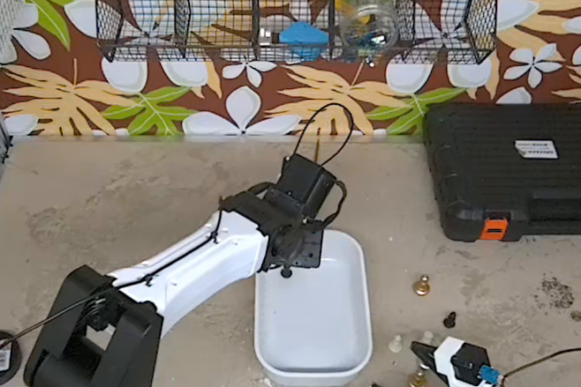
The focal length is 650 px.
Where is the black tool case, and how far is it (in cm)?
(523, 171), 110.7 cm
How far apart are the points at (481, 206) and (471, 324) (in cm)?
18.9
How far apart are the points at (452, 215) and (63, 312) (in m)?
0.692
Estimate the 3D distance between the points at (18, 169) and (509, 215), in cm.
87.4
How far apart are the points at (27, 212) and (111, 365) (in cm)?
69.2
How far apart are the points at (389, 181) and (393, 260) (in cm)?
17.6
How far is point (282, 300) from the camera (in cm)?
100.4
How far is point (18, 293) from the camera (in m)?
1.033
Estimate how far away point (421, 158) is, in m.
1.208
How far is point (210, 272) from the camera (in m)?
0.600
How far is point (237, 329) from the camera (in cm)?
98.9
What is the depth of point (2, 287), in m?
1.032
